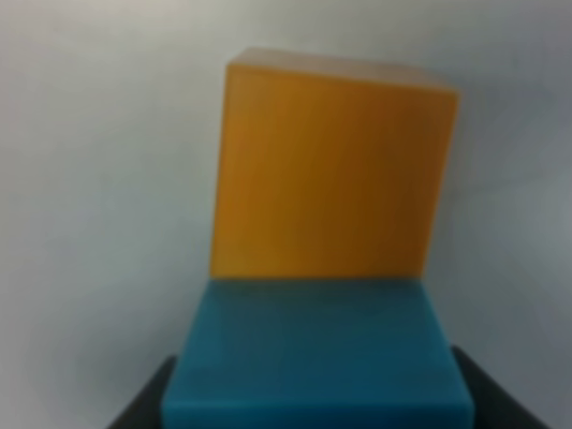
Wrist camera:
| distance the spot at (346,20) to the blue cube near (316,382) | 8.1 cm |
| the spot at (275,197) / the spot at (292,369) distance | 3.1 cm |
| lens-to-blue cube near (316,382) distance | 10.4 cm |
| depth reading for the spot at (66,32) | 14.2 cm |
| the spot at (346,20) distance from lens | 14.5 cm |
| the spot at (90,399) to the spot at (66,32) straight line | 7.9 cm |
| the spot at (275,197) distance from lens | 12.0 cm |
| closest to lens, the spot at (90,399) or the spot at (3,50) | the spot at (90,399) |
